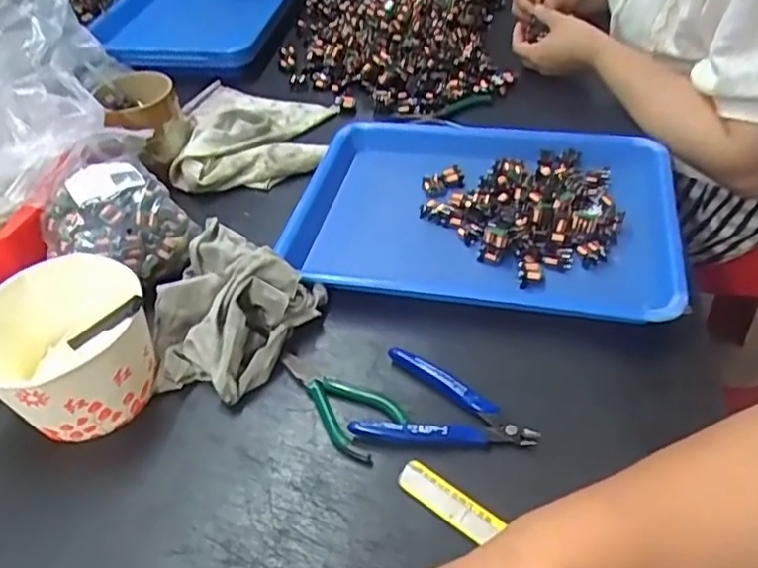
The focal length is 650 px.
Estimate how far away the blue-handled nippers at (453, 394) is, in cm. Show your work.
Edge pixels: (388, 354), (540, 438)
Physical size parallel to the image plane ≈ 12.3 cm
Size in the image = √((540 - 388)² + (438 - 354)²) = 174 px
Distance from the camera = focal length · physical size / size in the image = 650 · 12.3 / 174 = 45.9 cm
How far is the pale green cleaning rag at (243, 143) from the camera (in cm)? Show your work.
Edge pixels: (182, 110), (339, 110)
Physical size parallel to the image plane ≈ 17.8 cm
Size in the image = 339 - 182 = 157 px
Distance from the camera = focal length · physical size / size in the image = 650 · 17.8 / 157 = 73.7 cm
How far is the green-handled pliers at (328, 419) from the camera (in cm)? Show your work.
Edge pixels: (289, 353), (391, 421)
Physical size parallel to the image plane ≈ 8.9 cm
Size in the image = √((391 - 289)² + (421 - 353)²) = 123 px
Distance from the camera = focal length · physical size / size in the image = 650 · 8.9 / 123 = 47.0 cm
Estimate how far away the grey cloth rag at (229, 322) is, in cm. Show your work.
Edge pixels: (265, 246), (161, 393)
Physical size parallel to the image plane ≈ 14.4 cm
Size in the image = √((265 - 161)² + (393 - 246)²) = 180 px
Distance from the camera = focal length · physical size / size in the image = 650 · 14.4 / 180 = 52.0 cm
